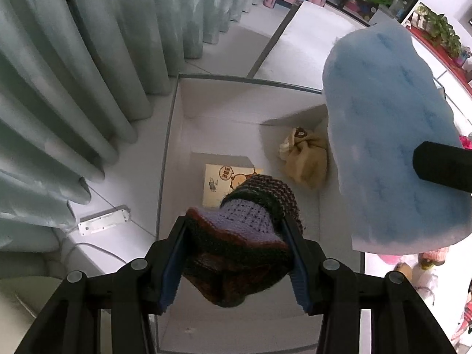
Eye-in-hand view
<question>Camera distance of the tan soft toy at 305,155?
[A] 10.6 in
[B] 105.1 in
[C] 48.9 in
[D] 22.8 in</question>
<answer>A</answer>
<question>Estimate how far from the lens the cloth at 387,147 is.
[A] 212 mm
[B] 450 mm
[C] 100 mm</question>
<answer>C</answer>
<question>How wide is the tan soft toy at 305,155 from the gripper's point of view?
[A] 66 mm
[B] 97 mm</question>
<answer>A</answer>
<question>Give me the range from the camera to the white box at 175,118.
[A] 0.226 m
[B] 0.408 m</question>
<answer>A</answer>
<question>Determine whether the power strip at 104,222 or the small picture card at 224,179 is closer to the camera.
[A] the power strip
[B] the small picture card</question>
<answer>B</answer>
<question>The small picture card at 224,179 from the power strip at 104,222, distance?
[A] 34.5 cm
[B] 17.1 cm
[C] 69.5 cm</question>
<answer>C</answer>
